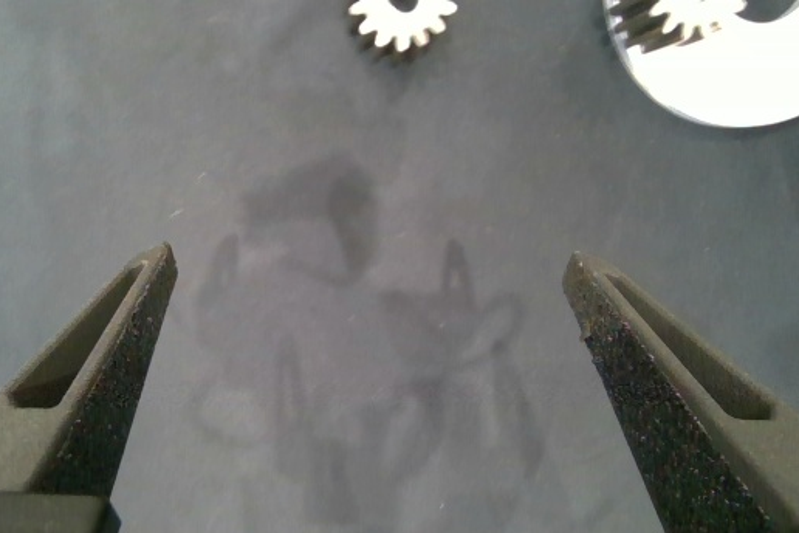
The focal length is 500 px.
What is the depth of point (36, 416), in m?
0.07
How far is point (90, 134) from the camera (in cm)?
22.1
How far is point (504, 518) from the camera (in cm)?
27.2
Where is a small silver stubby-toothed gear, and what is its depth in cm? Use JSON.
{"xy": [401, 28], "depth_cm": 19.8}
